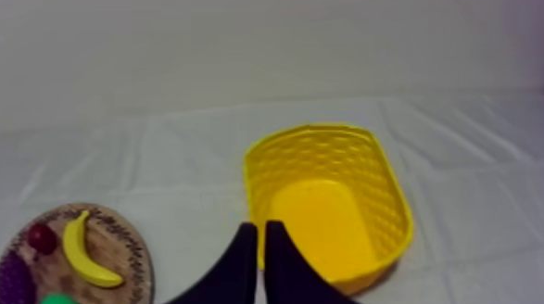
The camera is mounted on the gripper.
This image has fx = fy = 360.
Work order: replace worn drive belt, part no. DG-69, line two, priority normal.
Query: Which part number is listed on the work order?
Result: DG-69
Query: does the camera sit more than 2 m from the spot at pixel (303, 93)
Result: Nope
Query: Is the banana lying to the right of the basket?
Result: No, it's to the left of it.
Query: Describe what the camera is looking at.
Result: A yellow basket sits on a surface covered with a pale, wrinkled sheet. To the left, a round patterned plate or board holds a banana and a few other items, including a dark red round one. Two dark gripper fingers reach in from the bottom edge.
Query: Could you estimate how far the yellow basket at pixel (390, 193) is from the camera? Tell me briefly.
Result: About 0.421 m.
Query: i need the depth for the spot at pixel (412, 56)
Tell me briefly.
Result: I'd say 0.613 m.
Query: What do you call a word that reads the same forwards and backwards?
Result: A palindrome.
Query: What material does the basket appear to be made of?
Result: Plastic, by the look of it.
